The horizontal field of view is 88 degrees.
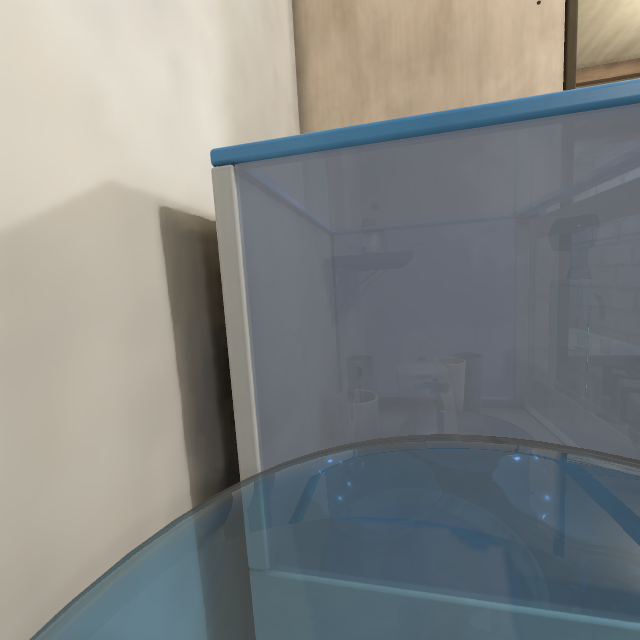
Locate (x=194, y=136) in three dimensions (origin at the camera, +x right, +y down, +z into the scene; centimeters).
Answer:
(-12.6, -18.5, 32.9)

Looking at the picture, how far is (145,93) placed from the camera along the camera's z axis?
26.5cm

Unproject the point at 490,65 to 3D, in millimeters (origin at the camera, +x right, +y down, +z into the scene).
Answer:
(329, -490, 630)

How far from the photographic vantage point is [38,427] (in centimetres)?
17.7

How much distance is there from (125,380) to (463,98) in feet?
2.501

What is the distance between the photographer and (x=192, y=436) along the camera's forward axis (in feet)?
1.018

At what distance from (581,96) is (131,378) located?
34.9 cm

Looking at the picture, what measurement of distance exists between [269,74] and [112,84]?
40.2cm

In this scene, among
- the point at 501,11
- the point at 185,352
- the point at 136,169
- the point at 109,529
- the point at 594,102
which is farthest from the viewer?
the point at 501,11

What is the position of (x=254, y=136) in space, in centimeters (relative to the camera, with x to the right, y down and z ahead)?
(-9.6, -26.8, 47.8)

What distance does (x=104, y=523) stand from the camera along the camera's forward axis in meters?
0.215

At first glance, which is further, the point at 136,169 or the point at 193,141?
the point at 193,141

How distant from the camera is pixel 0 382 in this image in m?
0.161

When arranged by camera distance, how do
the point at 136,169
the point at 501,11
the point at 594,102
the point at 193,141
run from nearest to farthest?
the point at 594,102, the point at 136,169, the point at 193,141, the point at 501,11

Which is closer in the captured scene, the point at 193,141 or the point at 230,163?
the point at 230,163

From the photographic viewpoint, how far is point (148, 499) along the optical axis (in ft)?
0.832

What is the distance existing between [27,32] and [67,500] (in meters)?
0.263

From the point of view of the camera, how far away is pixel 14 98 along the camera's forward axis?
17.1cm

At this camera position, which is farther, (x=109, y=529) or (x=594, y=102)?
(x=109, y=529)

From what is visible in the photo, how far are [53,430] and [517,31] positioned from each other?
90.6 cm

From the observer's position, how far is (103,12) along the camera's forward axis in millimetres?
228

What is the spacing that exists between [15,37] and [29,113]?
37 millimetres

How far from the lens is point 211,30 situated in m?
0.369
